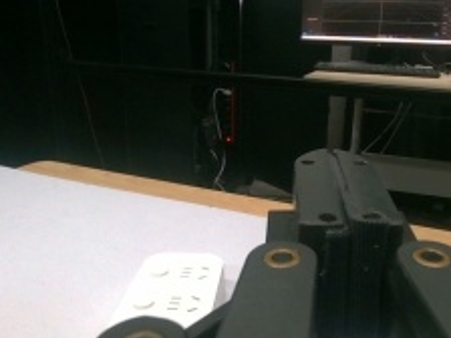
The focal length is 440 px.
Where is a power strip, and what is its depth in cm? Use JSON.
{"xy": [176, 290], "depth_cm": 34.3}
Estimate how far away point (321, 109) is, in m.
2.252
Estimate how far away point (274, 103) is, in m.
2.367
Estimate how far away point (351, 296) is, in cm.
7.7
